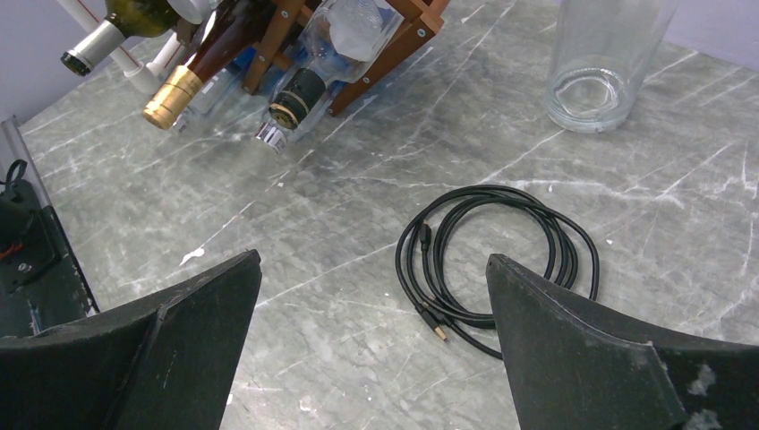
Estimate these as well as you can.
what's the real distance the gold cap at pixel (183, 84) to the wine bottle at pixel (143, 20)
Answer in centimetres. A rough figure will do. approx. 16cm
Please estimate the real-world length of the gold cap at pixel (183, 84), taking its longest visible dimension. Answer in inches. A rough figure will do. approx. 3in
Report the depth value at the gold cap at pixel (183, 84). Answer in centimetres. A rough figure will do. approx. 39cm
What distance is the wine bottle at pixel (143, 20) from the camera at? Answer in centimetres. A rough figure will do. approx. 47cm
